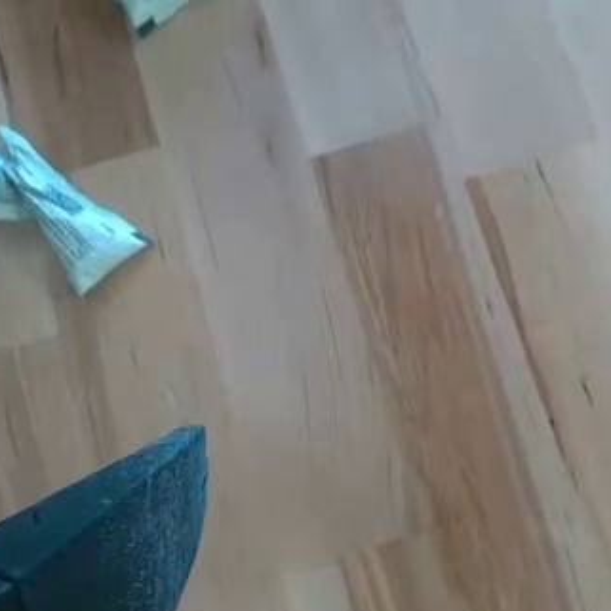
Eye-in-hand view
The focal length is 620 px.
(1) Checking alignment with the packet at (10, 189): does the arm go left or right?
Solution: Left, that's it.
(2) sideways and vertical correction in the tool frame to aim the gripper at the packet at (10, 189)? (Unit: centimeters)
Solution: Move 11.9cm to the left and 3.5cm up.
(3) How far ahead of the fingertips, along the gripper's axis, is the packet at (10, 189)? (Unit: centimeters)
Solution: Looks like 8.8cm.
